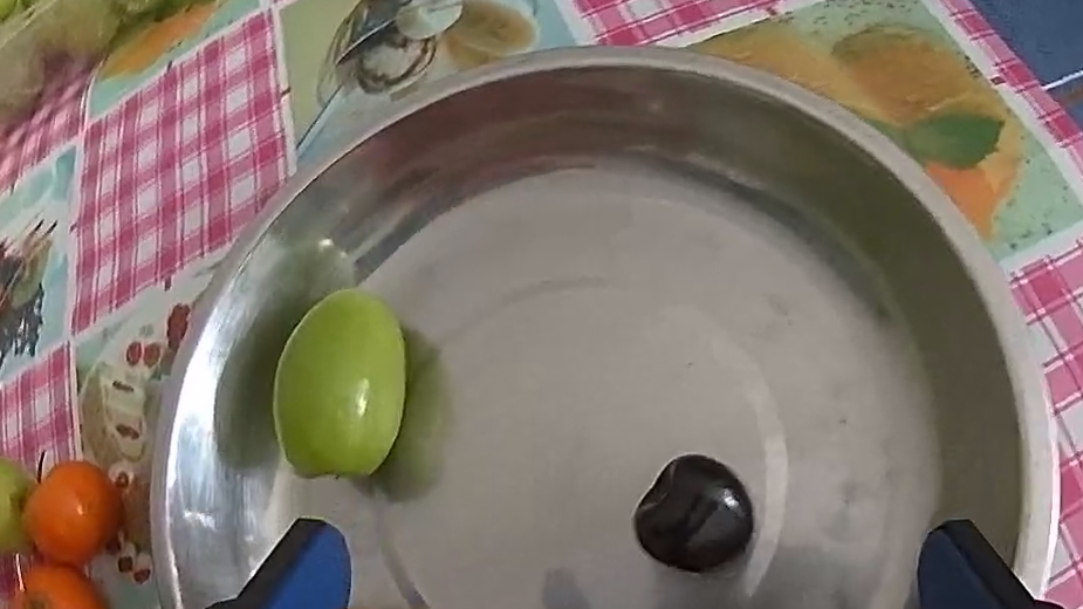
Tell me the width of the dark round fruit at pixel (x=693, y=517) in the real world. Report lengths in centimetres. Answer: 2.6
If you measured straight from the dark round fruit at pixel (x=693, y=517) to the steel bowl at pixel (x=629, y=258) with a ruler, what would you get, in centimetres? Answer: 8.1
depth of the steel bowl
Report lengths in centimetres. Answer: 20.7
